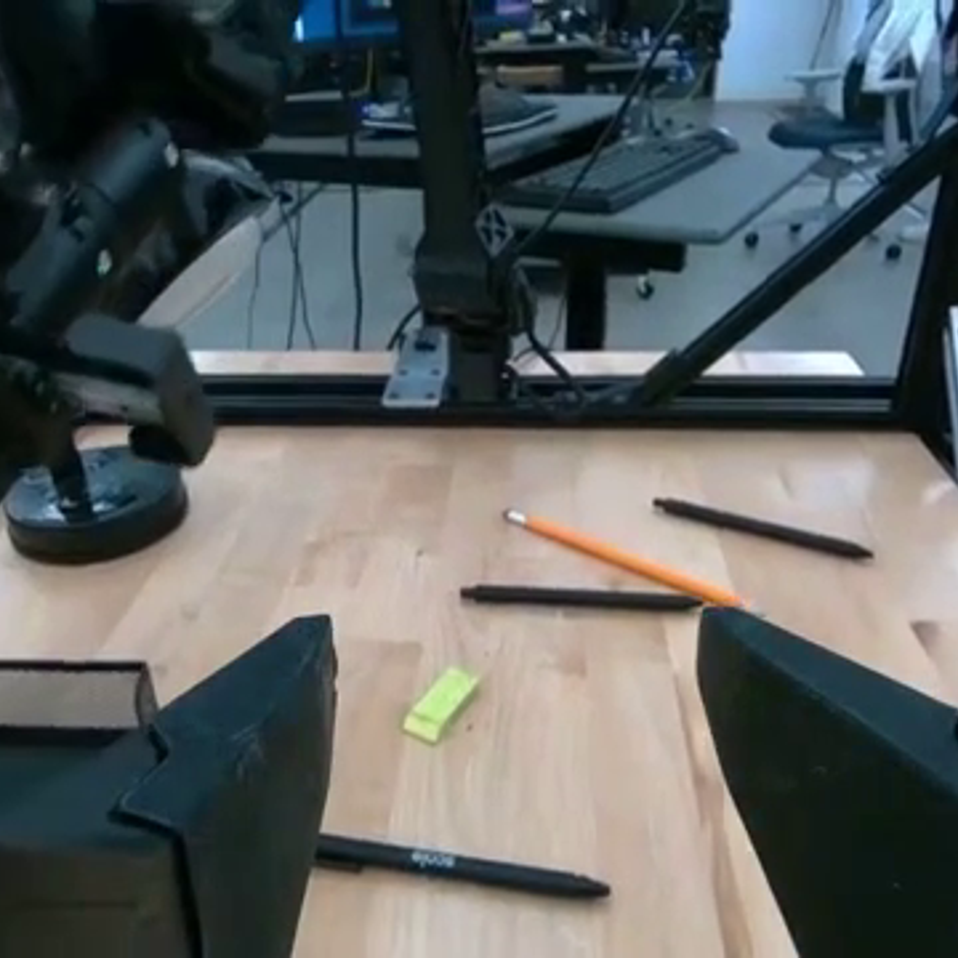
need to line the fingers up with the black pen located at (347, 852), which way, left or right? left
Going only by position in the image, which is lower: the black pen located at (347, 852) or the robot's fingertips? the black pen located at (347, 852)
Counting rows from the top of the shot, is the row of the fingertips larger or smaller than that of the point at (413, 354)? larger
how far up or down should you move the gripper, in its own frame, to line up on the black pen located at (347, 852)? down: 22.2 cm
